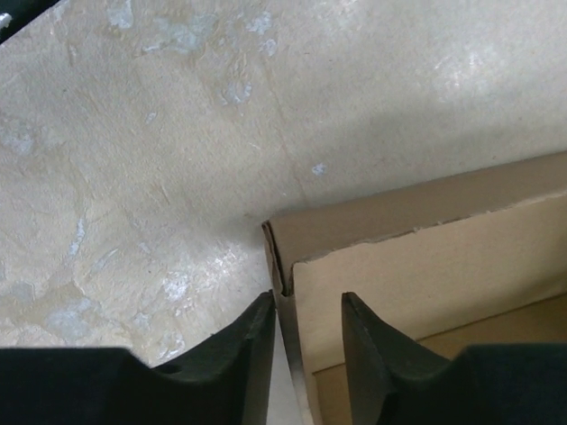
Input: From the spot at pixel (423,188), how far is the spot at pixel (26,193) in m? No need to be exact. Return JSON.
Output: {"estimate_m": 0.15}
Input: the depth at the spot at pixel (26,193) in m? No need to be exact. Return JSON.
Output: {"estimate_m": 0.15}
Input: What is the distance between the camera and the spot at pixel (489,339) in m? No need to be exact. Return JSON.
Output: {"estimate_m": 0.19}
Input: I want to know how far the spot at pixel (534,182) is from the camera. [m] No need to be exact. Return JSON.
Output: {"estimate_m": 0.15}
